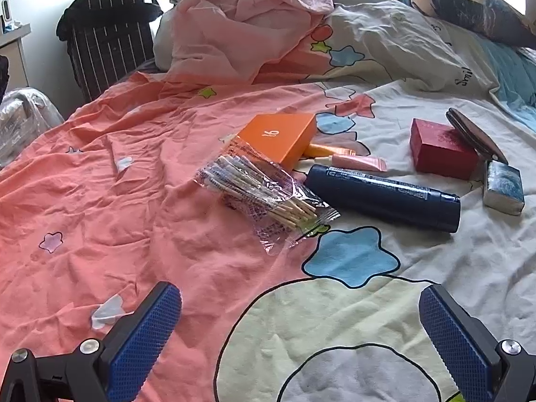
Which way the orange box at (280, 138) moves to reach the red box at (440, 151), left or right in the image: right.
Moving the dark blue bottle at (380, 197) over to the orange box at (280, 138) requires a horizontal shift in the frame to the left.
